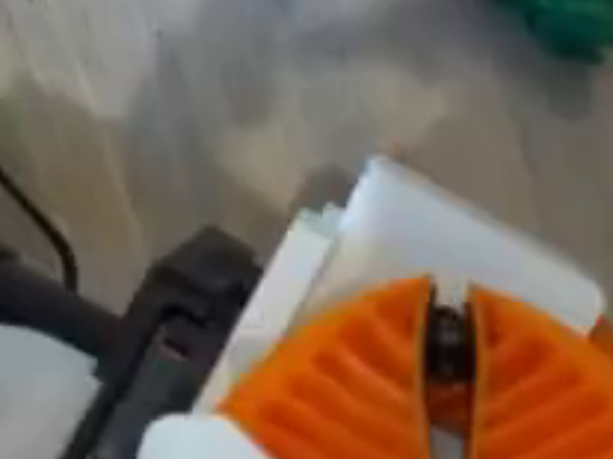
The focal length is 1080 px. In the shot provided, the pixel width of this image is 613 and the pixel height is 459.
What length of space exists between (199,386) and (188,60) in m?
0.206

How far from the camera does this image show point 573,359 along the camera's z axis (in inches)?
6.19

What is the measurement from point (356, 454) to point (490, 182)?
24.6 cm

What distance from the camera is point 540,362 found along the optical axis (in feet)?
0.520

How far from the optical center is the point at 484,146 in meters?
0.374

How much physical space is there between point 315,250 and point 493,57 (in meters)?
0.197

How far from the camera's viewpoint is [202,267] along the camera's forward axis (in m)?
0.217

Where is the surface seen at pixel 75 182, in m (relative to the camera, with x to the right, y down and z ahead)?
(-0.082, -0.017, 0.400)

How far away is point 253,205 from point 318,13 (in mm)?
71

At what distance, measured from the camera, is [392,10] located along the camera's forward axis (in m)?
0.373

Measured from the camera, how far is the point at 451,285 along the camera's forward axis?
19.4 cm

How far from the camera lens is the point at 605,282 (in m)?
0.374

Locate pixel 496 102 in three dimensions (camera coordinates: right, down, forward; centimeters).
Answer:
(6.6, -4.4, 37.2)

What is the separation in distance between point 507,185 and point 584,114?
3.6 centimetres

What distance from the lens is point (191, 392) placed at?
0.204 m

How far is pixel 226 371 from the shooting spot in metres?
0.191

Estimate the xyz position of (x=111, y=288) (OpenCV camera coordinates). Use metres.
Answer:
(-0.070, 0.022, 0.405)
